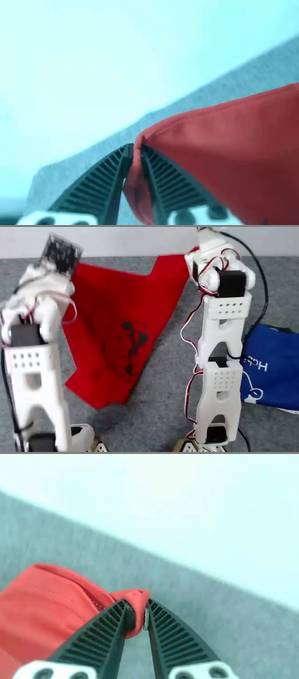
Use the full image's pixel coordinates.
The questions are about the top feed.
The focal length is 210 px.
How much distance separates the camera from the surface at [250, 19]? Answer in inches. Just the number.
15.2

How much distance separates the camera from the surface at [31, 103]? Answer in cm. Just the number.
41.2

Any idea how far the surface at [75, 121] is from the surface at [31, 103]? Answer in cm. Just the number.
9.4

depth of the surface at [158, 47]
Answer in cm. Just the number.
38.5

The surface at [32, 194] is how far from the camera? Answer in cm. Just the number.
54.5

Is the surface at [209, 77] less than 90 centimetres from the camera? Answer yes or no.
yes

